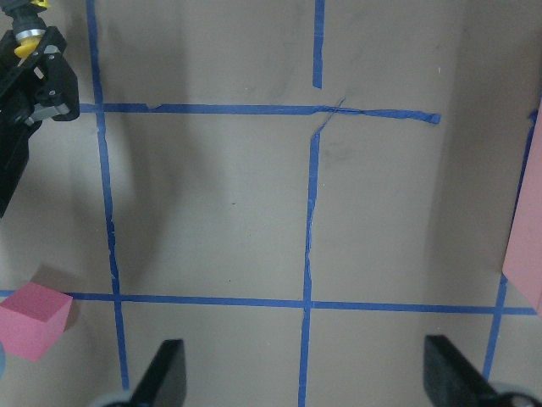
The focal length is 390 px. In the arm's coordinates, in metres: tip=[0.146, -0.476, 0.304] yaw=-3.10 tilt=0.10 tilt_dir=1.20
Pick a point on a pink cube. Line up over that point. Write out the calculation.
Pink cube: pixel (35, 313)
Spot straight below the gripper: (295, 202)
Gap right in the image ≈ -0.308 m
Gap up in the image ≈ -0.119 m
Image right, in the arm's axes = (cos(yaw), sin(yaw)) = (cos(-3.10), sin(-3.10)) = (-0.999, -0.042)
Image up, in the arm's axes = (-sin(yaw), cos(yaw)) = (0.042, -0.999)
Move = gap right × image right + gap up × image up = -0.308 × (-0.999, -0.042) + (-0.119) × (0.042, -0.999) = (0.303, 0.132) m
Goal = tip + move = (0.146, -0.476) + (0.303, 0.132) = (0.449, -0.344) m
Distance to move = √(0.303² + 0.132²) = 0.331 m
Lined up before moving (within 0.02 m)? 0.331 ≥ 0.02, so no
